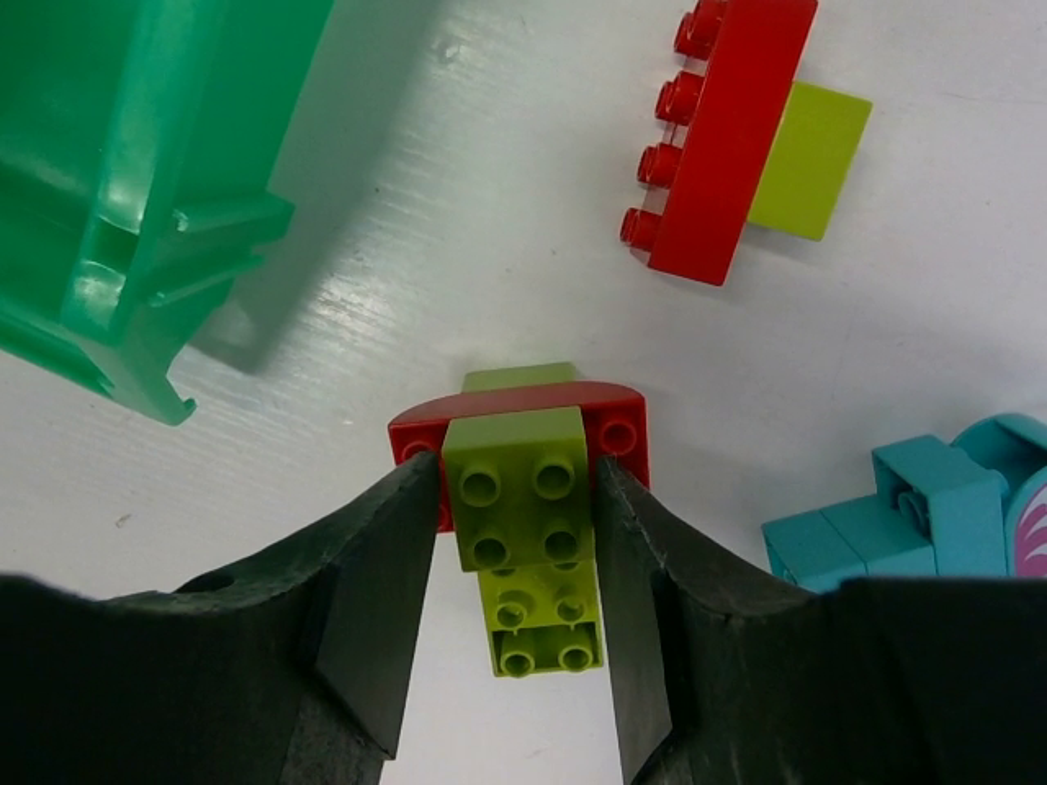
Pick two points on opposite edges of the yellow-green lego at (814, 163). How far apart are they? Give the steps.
Physical span ≈ 1.9 cm
Endpoints: (772, 149), (847, 174)
Span in the image = sqrt((847 - 772)^2 + (174 - 149)^2) = 79 px
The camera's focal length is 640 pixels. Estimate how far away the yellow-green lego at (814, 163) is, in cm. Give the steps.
Depth = focal length * physical span / span in the image = 640 * 1.9 / 79 = 15.4 cm
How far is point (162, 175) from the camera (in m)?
0.10
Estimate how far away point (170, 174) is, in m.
0.10
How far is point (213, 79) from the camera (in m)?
0.11
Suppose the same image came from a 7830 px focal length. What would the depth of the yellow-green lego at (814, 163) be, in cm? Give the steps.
Depth = focal length * physical span / span in the image = 7830 * 1.9 / 79 = 188.3 cm
